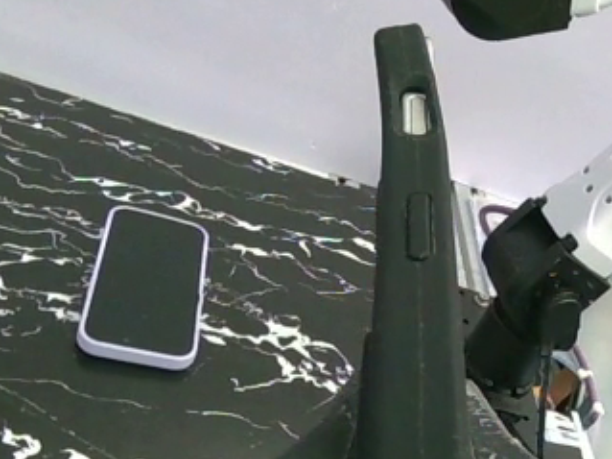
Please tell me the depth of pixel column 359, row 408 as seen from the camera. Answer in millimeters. It's 88 mm away.
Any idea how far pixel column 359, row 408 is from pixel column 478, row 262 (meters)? That's roughly 0.676 m.
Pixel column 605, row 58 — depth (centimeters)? The camera is 79.3 cm from pixel column 605, row 58.
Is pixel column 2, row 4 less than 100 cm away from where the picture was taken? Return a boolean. True
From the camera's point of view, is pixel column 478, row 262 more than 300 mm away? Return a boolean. True
